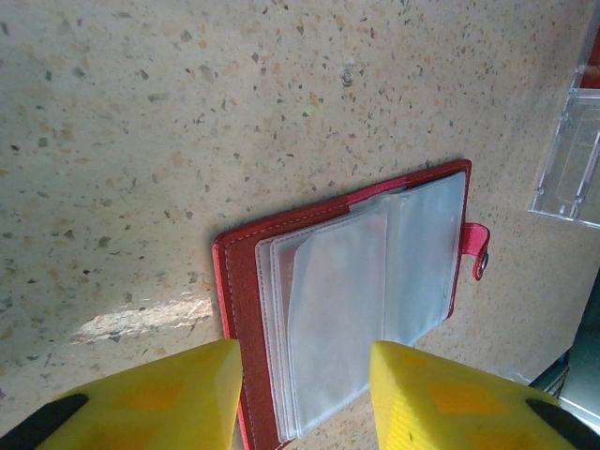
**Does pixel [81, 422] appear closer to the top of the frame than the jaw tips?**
No.

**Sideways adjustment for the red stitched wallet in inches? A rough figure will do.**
For the red stitched wallet: 2 inches to the right.

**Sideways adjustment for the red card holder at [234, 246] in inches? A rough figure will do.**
For the red card holder: 1 inch to the left.

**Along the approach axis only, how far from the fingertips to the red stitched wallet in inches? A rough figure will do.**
4 inches forward.

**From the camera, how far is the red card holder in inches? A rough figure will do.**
5 inches.

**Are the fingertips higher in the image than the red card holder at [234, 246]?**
No.

